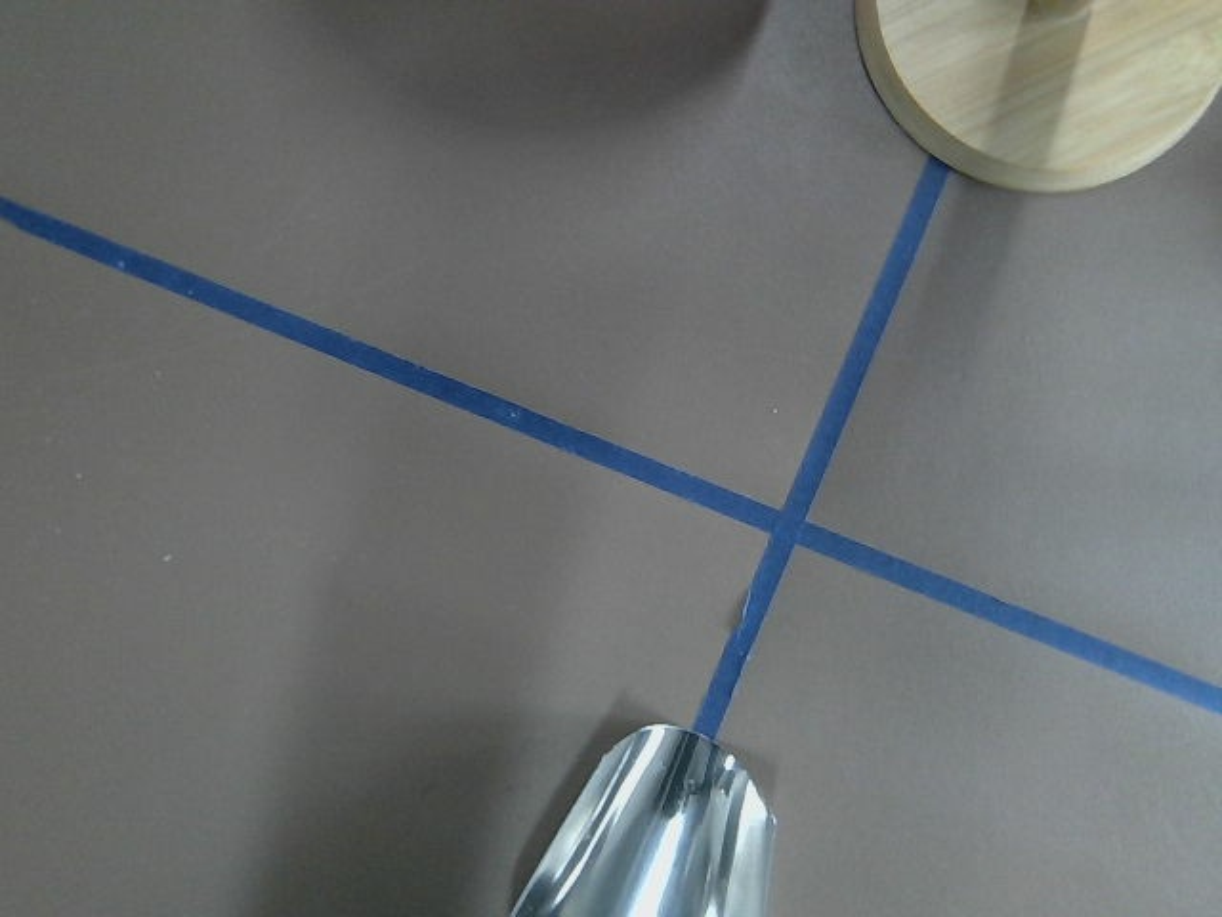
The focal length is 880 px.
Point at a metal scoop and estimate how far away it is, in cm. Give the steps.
Position in the image: (669, 831)
Opposite edges: (564, 821), (774, 821)
Size in the image = 774 - 564 = 210 px
Real size: about 8.2 cm
Depth = focal length * real size / size in the image = 880 * 8.2 / 210 = 34.4 cm
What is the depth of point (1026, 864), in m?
0.348
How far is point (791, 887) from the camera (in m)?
0.349
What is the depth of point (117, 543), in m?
0.351
